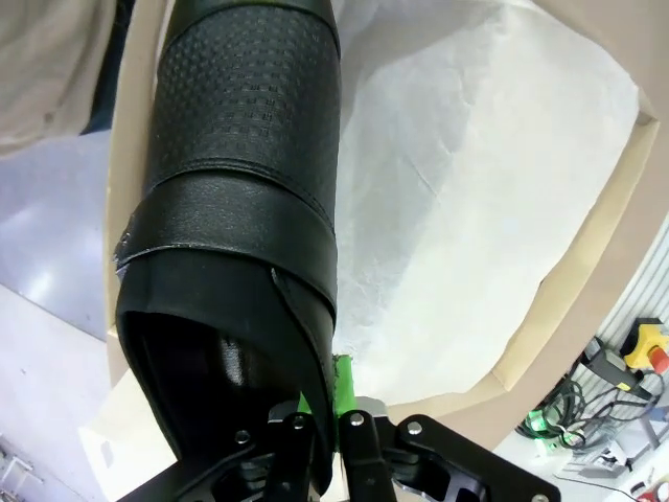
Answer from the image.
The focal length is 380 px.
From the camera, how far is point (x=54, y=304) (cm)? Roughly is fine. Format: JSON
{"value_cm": 175}

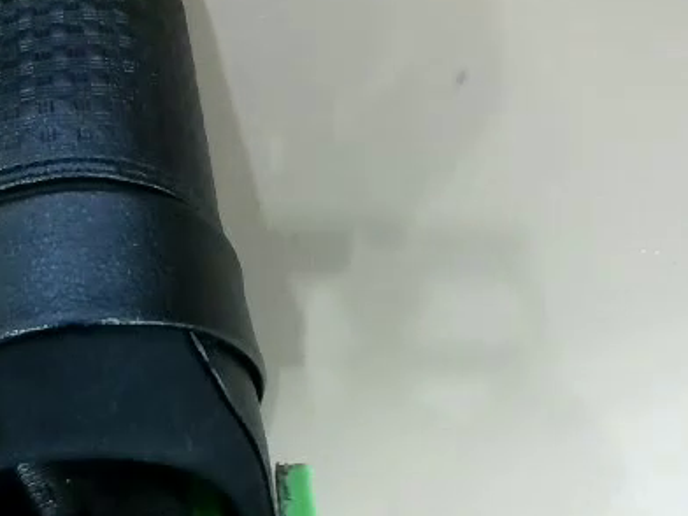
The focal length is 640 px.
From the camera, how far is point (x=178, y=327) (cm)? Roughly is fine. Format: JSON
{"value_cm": 9}

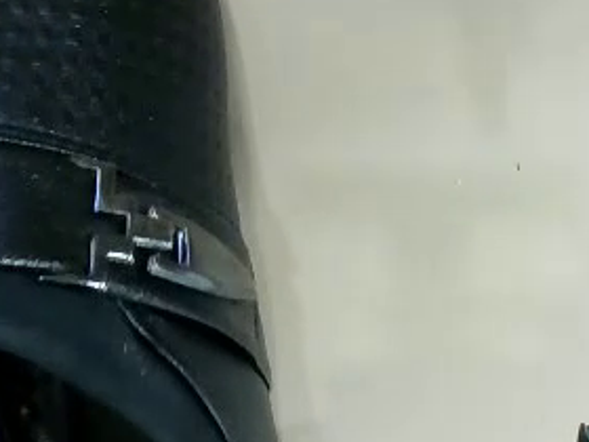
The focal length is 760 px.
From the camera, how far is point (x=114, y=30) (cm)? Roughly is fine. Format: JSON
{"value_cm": 14}

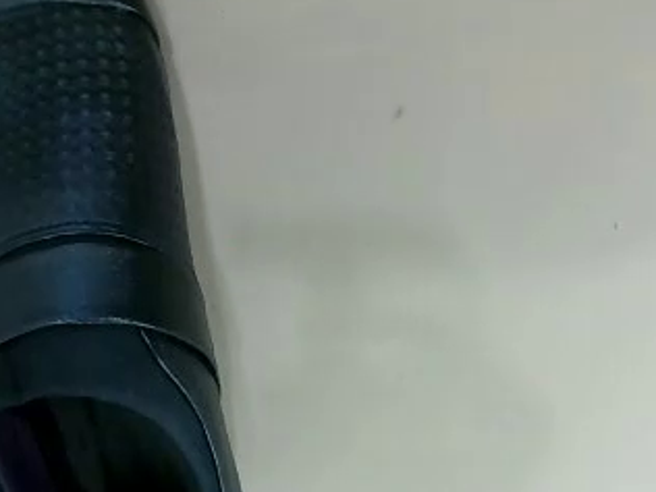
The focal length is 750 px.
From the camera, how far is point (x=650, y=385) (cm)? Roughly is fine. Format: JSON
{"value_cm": 31}

